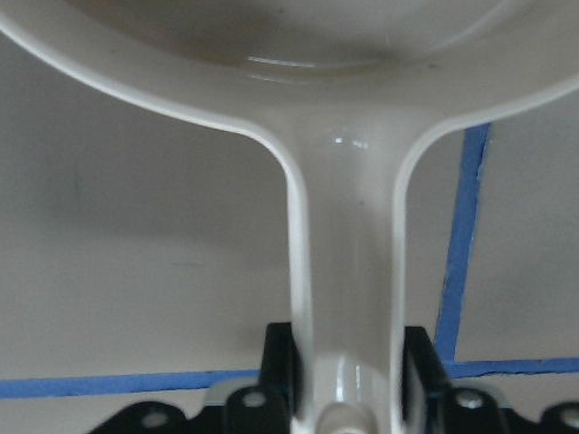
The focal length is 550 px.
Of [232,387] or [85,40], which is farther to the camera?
[85,40]

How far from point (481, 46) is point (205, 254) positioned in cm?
12.3

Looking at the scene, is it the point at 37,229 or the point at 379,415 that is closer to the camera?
the point at 379,415

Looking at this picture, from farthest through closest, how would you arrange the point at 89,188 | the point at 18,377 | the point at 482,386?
the point at 18,377 → the point at 89,188 → the point at 482,386

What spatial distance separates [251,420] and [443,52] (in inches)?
5.15

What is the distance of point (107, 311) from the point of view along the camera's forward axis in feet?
0.720

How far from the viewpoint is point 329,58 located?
182mm

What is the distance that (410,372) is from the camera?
13.3cm

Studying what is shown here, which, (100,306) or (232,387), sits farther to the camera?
(100,306)

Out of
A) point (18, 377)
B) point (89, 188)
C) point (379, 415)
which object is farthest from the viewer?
point (18, 377)

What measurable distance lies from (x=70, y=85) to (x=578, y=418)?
177 millimetres

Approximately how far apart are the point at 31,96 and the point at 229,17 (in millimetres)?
74

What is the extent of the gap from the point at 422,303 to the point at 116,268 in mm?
126

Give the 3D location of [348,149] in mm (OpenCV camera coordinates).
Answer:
(16, -18, 147)

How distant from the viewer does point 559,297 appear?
232 millimetres

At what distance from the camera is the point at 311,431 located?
144 mm

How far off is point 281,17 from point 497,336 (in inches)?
6.35

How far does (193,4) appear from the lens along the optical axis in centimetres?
17.5

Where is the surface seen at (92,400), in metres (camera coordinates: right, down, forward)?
(-0.084, 0.078, 0.232)

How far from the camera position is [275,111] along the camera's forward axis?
147 millimetres

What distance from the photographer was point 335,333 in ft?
0.480

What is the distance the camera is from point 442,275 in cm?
22.5

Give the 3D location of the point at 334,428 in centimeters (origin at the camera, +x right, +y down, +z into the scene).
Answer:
(1.2, 5.7, 14.5)
